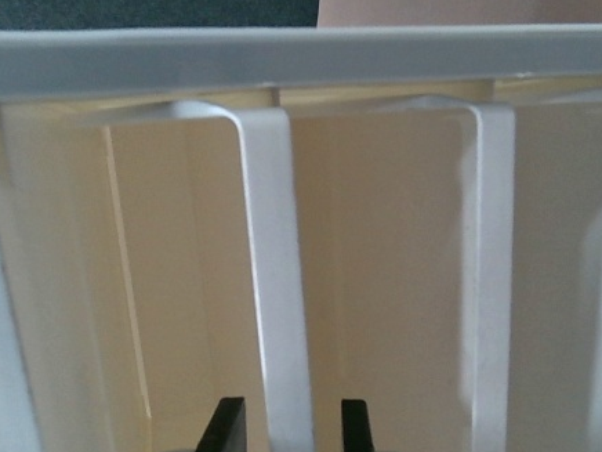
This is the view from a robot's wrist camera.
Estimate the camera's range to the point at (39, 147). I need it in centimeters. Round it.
Its depth is about 15 cm.
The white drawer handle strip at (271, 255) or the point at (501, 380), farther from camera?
The point at (501, 380) lies farther out.
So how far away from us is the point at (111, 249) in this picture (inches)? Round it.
About 12 in.
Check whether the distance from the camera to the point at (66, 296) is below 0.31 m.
Yes.
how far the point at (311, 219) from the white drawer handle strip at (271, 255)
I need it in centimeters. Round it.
About 12 cm, straight-line.
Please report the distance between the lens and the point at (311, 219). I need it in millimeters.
Around 251 mm.
